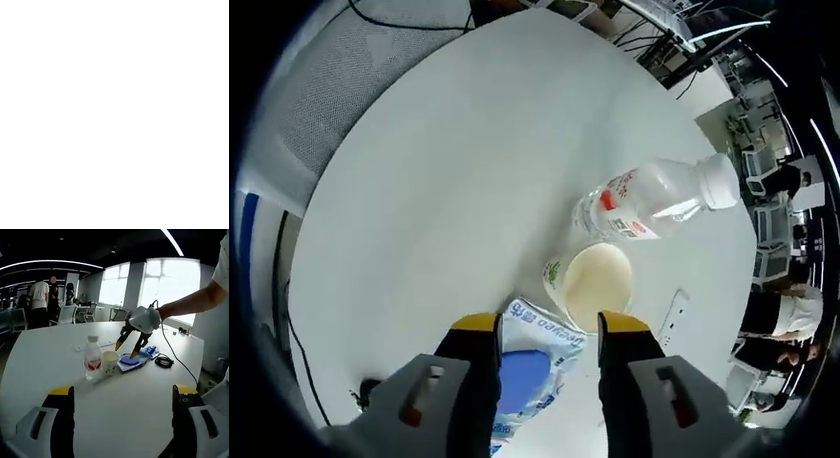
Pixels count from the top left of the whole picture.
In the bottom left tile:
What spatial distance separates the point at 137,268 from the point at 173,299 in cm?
165.4

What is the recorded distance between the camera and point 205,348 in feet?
5.241

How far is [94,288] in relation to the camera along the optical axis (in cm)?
467.4

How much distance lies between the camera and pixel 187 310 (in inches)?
10.03

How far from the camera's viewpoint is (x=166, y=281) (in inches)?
82.12

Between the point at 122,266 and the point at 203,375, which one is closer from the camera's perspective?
the point at 203,375

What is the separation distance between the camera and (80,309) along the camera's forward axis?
3.198m

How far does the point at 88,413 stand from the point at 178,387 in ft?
0.825

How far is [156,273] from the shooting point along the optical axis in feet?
7.319

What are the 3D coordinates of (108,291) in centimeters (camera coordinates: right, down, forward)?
(-31.7, -223.9, 396.3)

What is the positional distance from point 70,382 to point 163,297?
9.220 ft

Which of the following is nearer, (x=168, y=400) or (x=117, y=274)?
(x=168, y=400)

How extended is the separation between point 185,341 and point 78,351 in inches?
47.52

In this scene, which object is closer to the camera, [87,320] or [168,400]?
[168,400]

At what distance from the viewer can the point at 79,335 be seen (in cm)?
75.2

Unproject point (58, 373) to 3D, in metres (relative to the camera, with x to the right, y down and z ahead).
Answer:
(-0.231, 0.121, 0.357)

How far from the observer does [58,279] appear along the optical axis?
14.984 ft
